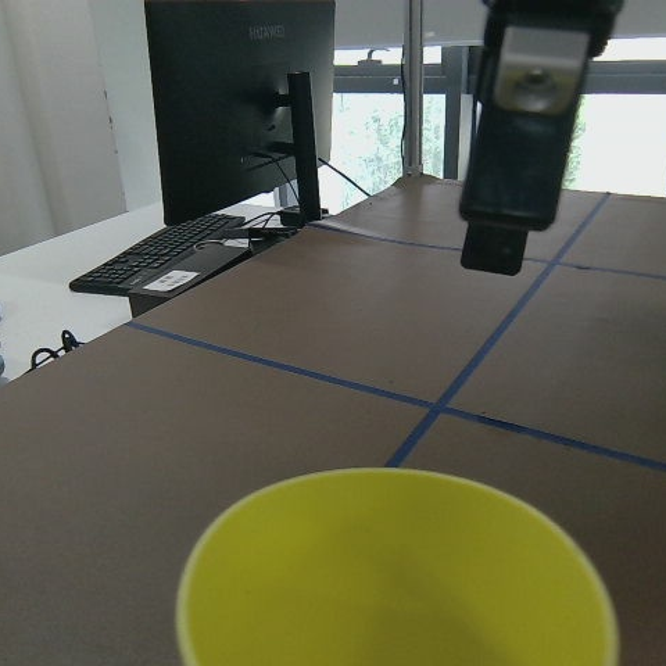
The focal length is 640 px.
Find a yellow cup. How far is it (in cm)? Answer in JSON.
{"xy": [308, 547], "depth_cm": 16.1}
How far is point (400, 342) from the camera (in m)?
0.69
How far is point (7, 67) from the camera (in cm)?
216.8
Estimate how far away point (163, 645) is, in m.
0.37
